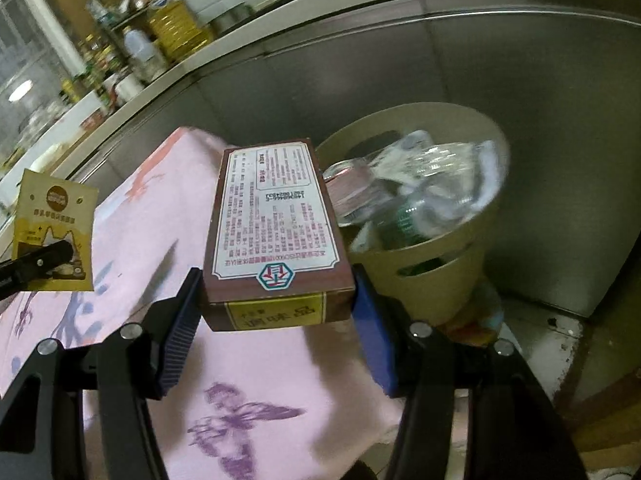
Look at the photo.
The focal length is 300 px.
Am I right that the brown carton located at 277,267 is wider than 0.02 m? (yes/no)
yes
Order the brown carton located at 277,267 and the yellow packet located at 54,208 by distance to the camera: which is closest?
the brown carton
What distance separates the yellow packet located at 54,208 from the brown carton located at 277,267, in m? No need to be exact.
about 0.21 m
